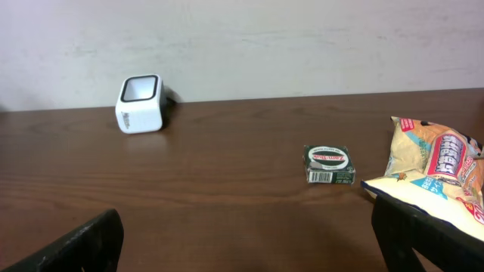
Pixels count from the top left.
Tell me how wide the small dark green packet at pixel (x=330, y=165) is. In cm, please.
That'd be about 6.4 cm.
which one is more distant the small dark green packet at pixel (x=330, y=165) or the yellow snack bag at pixel (x=439, y=177)
The small dark green packet is more distant.
